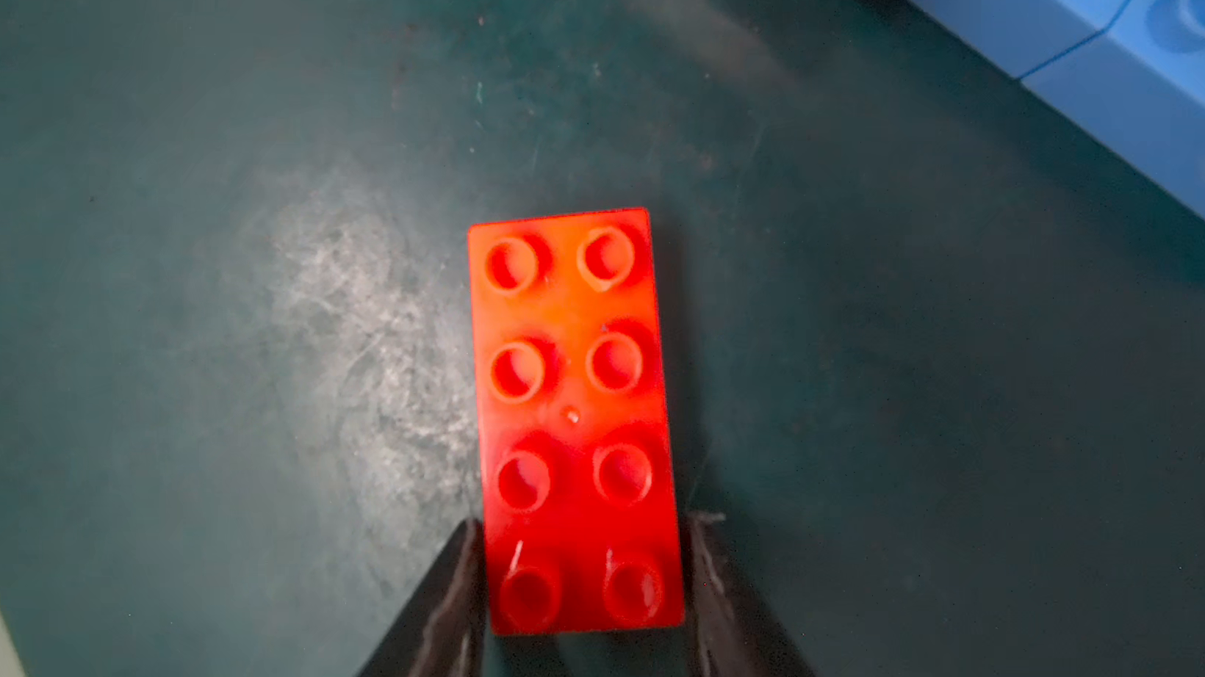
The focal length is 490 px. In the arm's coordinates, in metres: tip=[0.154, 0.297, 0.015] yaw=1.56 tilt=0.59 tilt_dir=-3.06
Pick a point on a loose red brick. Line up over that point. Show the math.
Loose red brick: pixel (574, 423)
Spot straight below the gripper: (566, 552)
Error right in the image ≈ 0.003 m
Error up in the image ≈ 0.024 m
Image right, in the arm's axes = (cos(yaw), sin(yaw)) = (cos(1.56), sin(1.56)) = (0.011, 1.000)
Image up, in the arm's axes = (-sin(yaw), cos(yaw)) = (-1.000, 0.011)
Move = error right * image right + error up * image up = 0.003 * (0.011, 1.000) + 0.024 * (-1.000, 0.011) = (-0.024, 0.003) m
New position = tip + move = (0.154, 0.297) + (-0.024, 0.003) = (0.130, 0.300) m
Length of the move = sqrt((-0.024)^2 + 0.003^2) = 0.024 m
Lined up before the move (within 0.02 m)? 0.024 >= 0.02, so no
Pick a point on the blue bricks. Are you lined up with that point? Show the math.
Blue bricks: pixel (1120, 32)
Spot straight below the gripper: (566, 552)
Error right in the image ≈ 0.096 m
Error up in the image ≈ 0.087 m
Image right, in the arm's axes = (cos(yaw), sin(yaw)) = (cos(1.56), sin(1.56)) = (0.011, 1.000)
Image up, in the arm's axes = (-sin(yaw), cos(yaw)) = (-1.000, 0.011)
Move = error right * image right + error up * image up = 0.096 * (0.011, 1.000) + 0.087 * (-1.000, 0.011) = (-0.086, 0.097) m
New position = tip + move = (0.154, 0.297) + (-0.086, 0.097) = (0.068, 0.394) m
Length of the move = sqrt((-0.086)^2 + 0.097^2) = 0.130 m
Lined up (within 0.02 m)? 0.130 >= 0.02, so no
